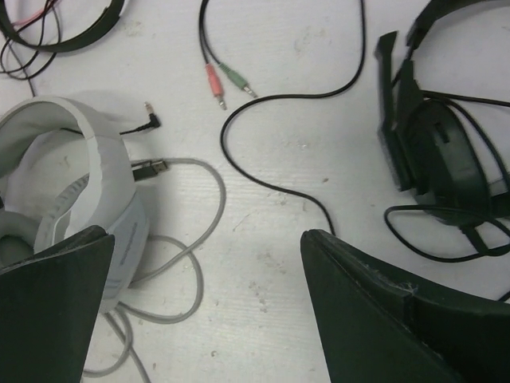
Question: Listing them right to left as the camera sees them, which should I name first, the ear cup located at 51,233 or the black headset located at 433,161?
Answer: the black headset

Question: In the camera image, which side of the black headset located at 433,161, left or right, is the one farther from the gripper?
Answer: right

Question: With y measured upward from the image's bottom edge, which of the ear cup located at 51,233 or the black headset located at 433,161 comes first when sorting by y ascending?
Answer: the ear cup

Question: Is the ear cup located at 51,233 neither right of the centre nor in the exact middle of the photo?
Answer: yes

